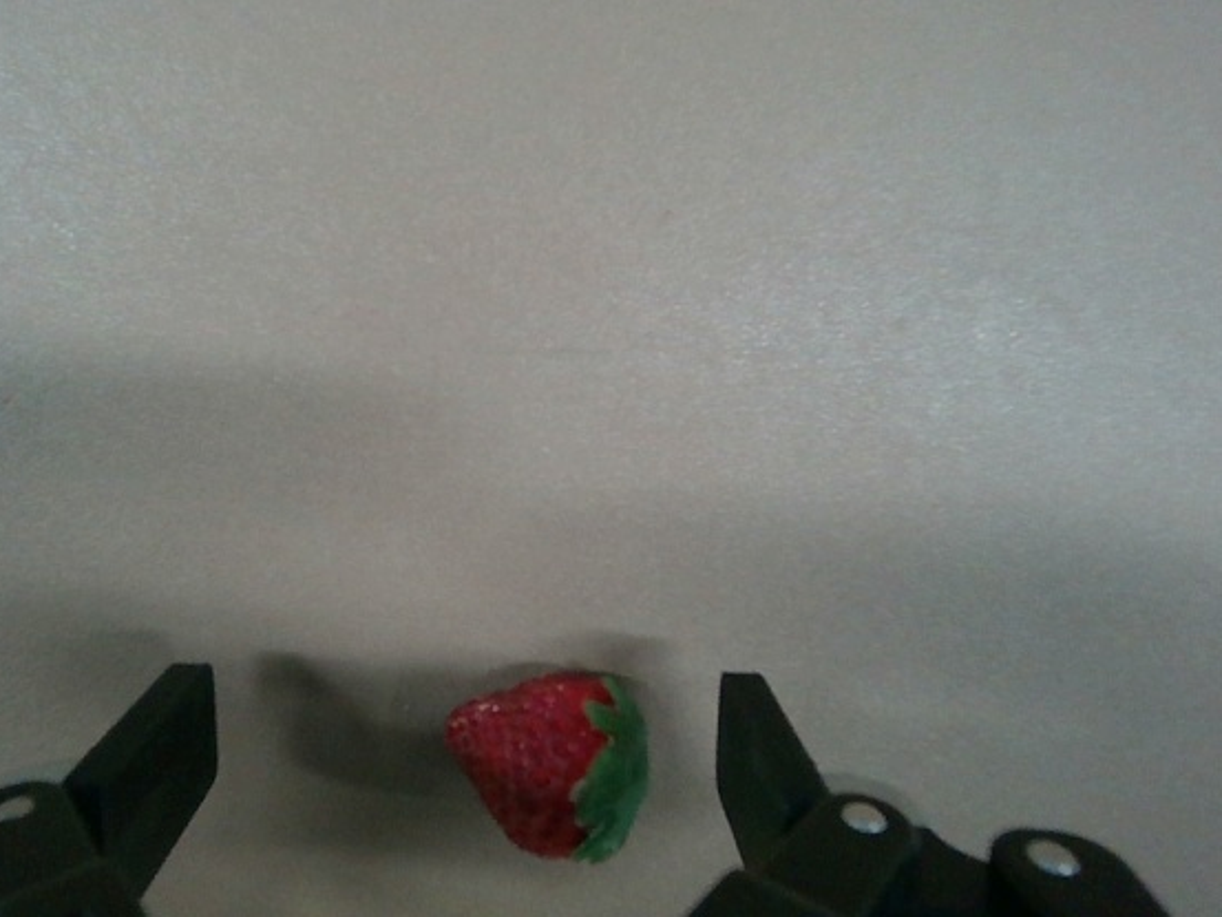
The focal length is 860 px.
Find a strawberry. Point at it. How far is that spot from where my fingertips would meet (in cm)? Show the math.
Where the fingertips would meet: pixel (468, 720), depth ~ 16.4 cm
Strawberry: pixel (551, 750), depth ~ 14.7 cm
Forward = object depth - fingertip depth = 14.7 - 16.4 = -1.7 cm
Right of the fingertips ~ 1.5 cm
Down from the fingertips ~ -0.1 cm
Straight-line distance = sqrt(forward**2 + right**2 + down**2) = sqrt((-1.7)**2 + 1.5**2 + (-0.1)**2) = 2.3 cm
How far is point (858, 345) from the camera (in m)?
0.169
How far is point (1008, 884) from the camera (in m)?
0.093
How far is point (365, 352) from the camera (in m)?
0.162
